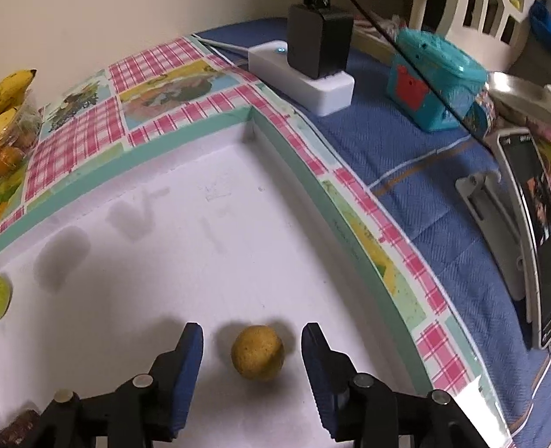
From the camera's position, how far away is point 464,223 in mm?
166

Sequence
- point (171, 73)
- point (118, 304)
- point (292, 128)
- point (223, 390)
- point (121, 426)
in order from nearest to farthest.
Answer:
point (121, 426), point (223, 390), point (118, 304), point (292, 128), point (171, 73)

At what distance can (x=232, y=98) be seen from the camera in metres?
0.220

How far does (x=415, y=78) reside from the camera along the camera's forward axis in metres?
0.199

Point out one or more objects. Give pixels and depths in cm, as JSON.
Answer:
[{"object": "small yellow-brown round fruit", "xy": [258, 353], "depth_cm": 10.6}, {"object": "power strip", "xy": [322, 95], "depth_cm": 20.9}, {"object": "tray", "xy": [162, 266], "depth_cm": 14.7}]

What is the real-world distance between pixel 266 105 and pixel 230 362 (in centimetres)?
19.7

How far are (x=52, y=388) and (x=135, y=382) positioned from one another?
0.119 meters

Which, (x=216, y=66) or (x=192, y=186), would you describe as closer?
(x=192, y=186)

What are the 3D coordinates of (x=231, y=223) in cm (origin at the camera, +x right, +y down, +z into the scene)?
(-2.6, -0.1, 16.2)

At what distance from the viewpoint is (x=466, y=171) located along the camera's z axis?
0.655 feet

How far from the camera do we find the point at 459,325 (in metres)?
0.133

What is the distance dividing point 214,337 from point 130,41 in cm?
43.4

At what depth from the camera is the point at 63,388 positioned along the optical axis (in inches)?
4.12

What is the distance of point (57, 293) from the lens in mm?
136

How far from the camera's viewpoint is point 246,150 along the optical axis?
19.1cm

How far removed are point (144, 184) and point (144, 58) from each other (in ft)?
0.864

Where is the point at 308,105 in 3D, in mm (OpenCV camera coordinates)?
(31, -106, 224)

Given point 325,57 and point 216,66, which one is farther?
point 216,66
